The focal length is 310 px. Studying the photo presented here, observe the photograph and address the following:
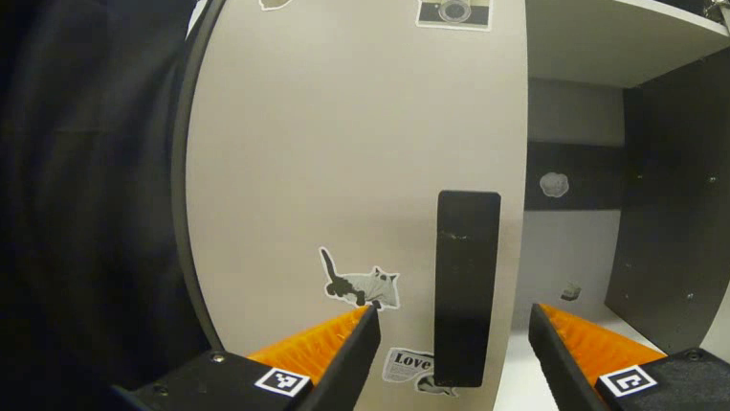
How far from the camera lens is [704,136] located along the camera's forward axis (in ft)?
0.546

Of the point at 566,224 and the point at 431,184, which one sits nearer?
the point at 431,184

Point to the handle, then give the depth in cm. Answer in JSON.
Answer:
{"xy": [466, 288], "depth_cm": 14.7}

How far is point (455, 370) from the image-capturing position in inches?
6.27

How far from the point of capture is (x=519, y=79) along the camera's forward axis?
15.1cm

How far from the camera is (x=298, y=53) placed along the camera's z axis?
0.188 metres

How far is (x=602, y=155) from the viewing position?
1.246ft

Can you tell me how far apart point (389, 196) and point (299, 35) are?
144 mm

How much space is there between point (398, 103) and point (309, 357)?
15.9 centimetres

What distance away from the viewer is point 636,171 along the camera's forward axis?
33.0 centimetres

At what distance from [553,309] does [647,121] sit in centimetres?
40.1

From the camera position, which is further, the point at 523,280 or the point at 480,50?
the point at 523,280

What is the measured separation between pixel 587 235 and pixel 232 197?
1.678 ft

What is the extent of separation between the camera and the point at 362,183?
0.188 metres

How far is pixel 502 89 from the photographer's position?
0.509 feet

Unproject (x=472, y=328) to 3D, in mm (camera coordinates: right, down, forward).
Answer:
(53, 79, 151)

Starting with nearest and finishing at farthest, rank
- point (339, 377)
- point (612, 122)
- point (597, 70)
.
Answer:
point (339, 377), point (597, 70), point (612, 122)

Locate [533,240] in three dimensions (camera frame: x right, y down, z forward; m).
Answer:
(0.268, 0.074, 0.442)
